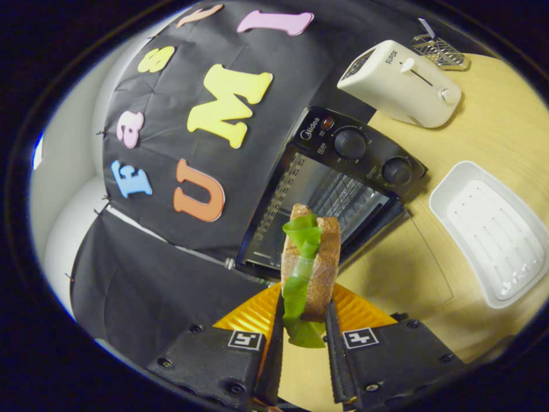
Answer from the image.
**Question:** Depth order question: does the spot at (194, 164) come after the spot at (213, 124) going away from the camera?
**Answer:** yep

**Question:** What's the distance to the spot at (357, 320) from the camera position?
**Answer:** I'd say 7.1 centimeters.

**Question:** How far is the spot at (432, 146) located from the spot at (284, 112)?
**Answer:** About 49.5 centimeters apart.

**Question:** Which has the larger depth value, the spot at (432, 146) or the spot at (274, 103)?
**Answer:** The spot at (274, 103) is farther.

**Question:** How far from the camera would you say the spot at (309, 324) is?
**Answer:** Maybe 9.2 centimeters.

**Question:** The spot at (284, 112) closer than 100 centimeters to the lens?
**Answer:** yep

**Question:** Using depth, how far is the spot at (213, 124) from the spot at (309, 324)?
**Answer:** Close to 75.9 centimeters.

